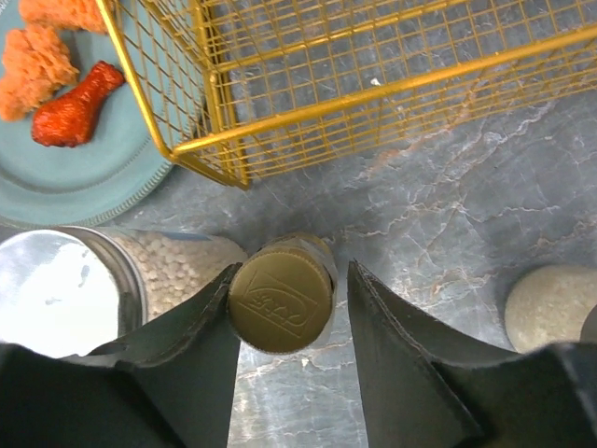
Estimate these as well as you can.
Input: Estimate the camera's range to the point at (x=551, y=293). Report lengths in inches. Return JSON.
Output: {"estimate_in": 7.7}
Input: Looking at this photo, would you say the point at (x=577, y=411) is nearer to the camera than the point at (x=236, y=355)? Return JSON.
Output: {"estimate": true}
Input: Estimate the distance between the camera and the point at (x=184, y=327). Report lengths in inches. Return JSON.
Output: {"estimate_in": 3.4}
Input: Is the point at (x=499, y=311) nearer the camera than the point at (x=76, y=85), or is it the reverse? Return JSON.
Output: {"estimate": "point at (x=499, y=311)"}
